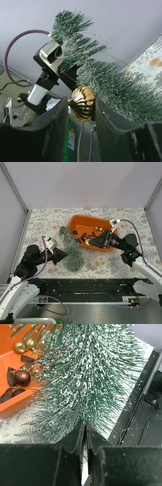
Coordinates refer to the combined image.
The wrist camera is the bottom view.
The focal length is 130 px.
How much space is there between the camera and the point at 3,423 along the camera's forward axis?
0.37m

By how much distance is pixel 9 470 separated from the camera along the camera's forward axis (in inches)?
1.22

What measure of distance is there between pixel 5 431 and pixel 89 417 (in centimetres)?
30.1

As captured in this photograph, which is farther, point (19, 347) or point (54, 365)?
point (19, 347)

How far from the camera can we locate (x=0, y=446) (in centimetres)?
3.6

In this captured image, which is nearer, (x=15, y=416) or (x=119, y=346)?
(x=119, y=346)

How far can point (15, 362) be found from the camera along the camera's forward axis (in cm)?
46.4

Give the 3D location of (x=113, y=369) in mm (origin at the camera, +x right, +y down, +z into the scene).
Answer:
(31, -34, 126)

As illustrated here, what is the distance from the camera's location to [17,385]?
1.361 feet

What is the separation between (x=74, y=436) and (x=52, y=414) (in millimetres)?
67

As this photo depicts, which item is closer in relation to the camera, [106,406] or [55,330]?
[55,330]

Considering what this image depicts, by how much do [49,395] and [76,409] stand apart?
0.108 feet

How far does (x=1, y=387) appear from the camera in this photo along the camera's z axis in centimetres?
41.1

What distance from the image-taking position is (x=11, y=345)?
467mm

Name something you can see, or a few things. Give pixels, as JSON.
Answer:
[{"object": "outer needles", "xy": [86, 412]}]

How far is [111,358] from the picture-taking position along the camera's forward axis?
0.12m

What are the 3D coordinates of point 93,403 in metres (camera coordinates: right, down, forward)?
(0.013, -0.002, 0.143)

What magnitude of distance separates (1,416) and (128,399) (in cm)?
41.2
